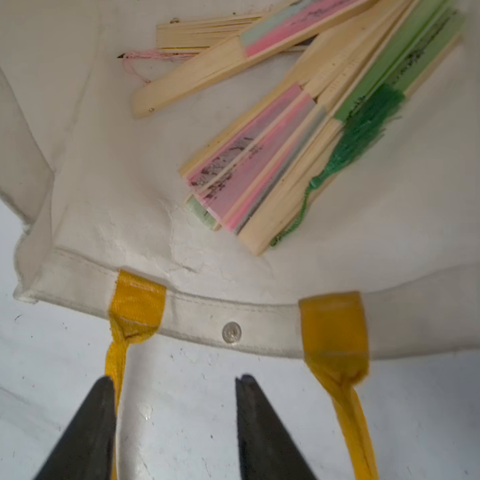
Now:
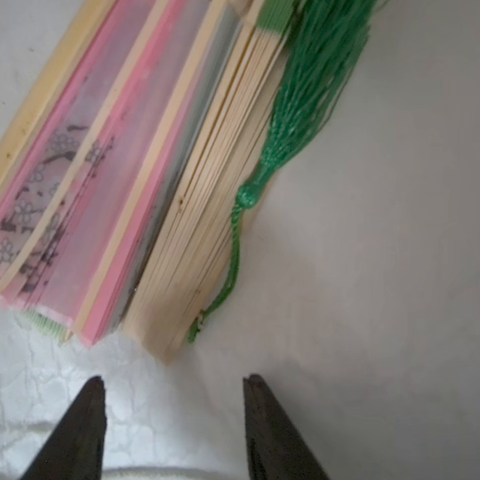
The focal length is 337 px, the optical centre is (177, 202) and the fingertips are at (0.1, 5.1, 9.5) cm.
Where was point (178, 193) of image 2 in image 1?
[285, 174]
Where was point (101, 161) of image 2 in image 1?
[255, 153]
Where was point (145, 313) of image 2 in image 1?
[250, 226]
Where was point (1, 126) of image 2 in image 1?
[217, 130]
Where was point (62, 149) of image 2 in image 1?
[239, 145]
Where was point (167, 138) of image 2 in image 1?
[285, 150]
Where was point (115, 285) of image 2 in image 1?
[244, 203]
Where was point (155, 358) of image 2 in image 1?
[250, 253]
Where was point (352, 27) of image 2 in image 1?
[373, 125]
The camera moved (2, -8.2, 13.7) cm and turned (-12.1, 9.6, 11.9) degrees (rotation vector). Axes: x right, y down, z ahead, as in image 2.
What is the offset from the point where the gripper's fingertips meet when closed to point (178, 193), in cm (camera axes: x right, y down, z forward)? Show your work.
In image 1: (285, 174)
Lens distortion: small
Corrected for the turn = (285, 174) rotated by (12.1, -9.6, -11.9) degrees = (214, 86)
Disparity in y = 86 - 193 = -107 px
Pixels from centre = 86 - 202 = -116 px
Depth = (focal length × move down - pixels from centre × move ahead) / disparity = (337 × (-8.2) - (-116) × 13.7) / (-107) = (-2763.4 - (-1589.2)) / (-107) = -1174.2 / (-107) = 11.0 cm
Right of the camera = (x - centre x) × depth / focal length = (178 - 177) × 11.0 / 337 = 0.0 cm
Down from the camera = (y - centre y) × depth / focal length = (193 - 202) × 11.0 / 337 = -0.3 cm
From the fingertips = (right, down, depth) - fingertips = (0.0, -0.3, 11.0) - (0.1, 5.1, 9.5) = (-0.1, -5.4, 1.5) cm
Is that point where the fingertips would close? no
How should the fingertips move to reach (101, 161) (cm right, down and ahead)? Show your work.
In image 1: (255, 153)
Lens distortion: small
Corrected for the turn = (255, 153) rotated by (12.1, -9.6, -11.9) degrees = (181, 69)
Disparity in y = 69 - 161 = -92 px
Pixels from centre = 69 - 202 = -133 px
Depth = (focal length × move down - pixels from centre × move ahead) / disparity = (337 × (-8.2) - (-133) × 13.7) / (-92) = (-2763.4 - (-1822.1)) / (-92) = -941.3 / (-92) = 10.2 cm
Right of the camera = (x - centre x) × depth / focal length = (101 - 177) × 10.2 / 337 = -2.3 cm
Down from the camera = (y - centre y) × depth / focal length = (161 - 202) × 10.2 / 337 = -1.2 cm
From the fingertips = (right, down, depth) - fingertips = (-2.3, -1.2, 10.2) - (0.1, 5.1, 9.5) = (-2.4, -6.3, 0.7) cm
Is that point where the fingertips would close? no
